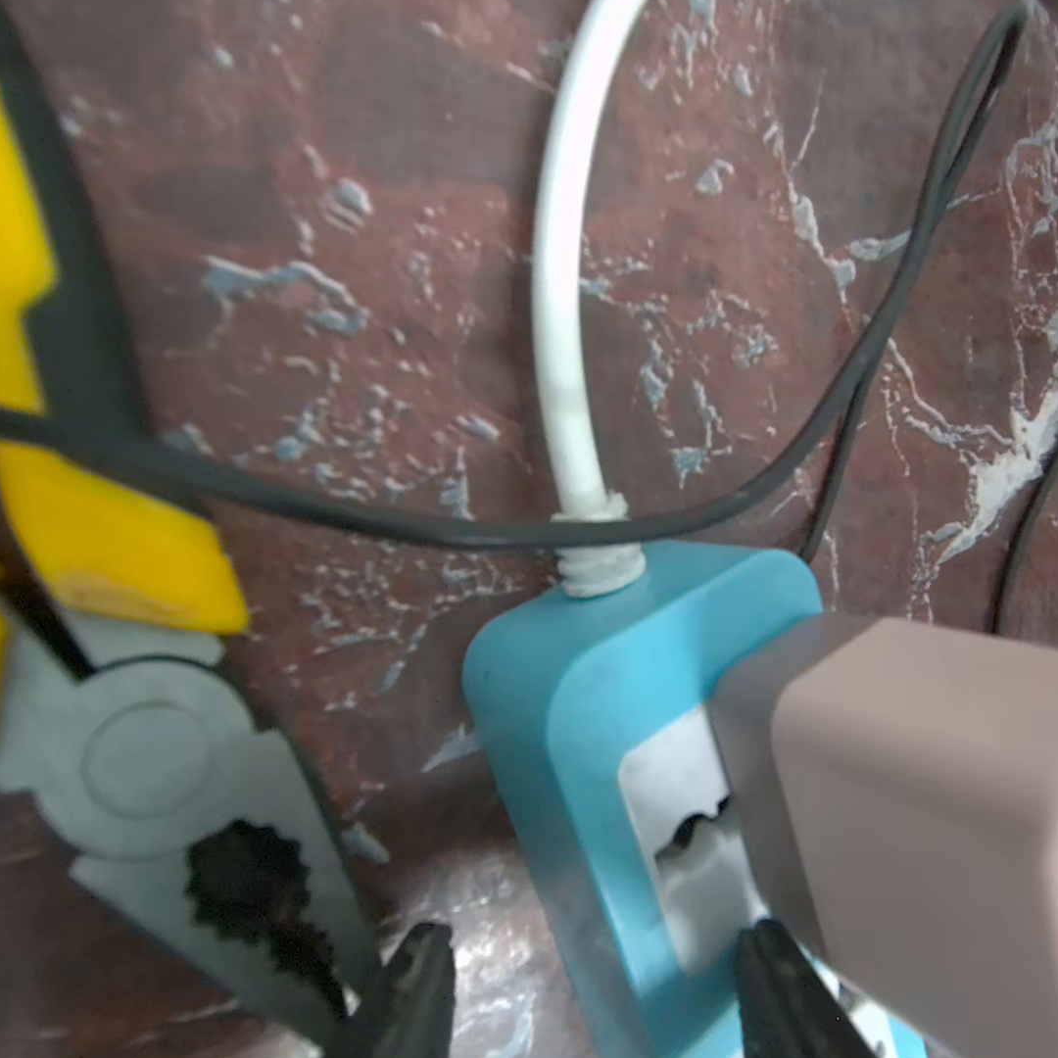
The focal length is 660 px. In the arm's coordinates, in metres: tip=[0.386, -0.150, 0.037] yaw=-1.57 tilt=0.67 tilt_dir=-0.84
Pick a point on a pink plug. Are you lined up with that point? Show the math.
Pink plug: at (976, 856)
Going straight down, the gripper lands at: (590, 947)
Gap right in the picture ≈ 0.012 m
Gap up in the picture ≈ 0.028 m
Picture right, in the arm's axes = (cos(yaw), sin(yaw)) = (cos(-1.57), sin(-1.57)) = (0.001, -1.000)
Picture up, in the arm's axes = (-sin(yaw), cos(yaw)) = (1.000, 0.001)
Move = gap right × picture right + gap up × picture up = 0.012 × (0.001, -1.000) + 0.028 × (1.000, 0.001) = (0.028, -0.012) m
Goal = tip + move = (0.386, -0.150) + (0.028, -0.012) = (0.414, -0.162) m
Distance to move = √(0.028² + (-0.012)²) = 0.030 m
Lined up (within 0.02 m)? 0.030 ≥ 0.02, so no
